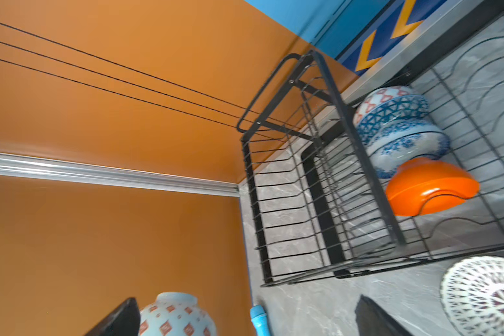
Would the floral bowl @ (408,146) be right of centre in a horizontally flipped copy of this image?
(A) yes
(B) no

B

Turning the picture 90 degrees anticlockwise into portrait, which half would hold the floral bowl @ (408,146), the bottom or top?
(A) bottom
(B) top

B

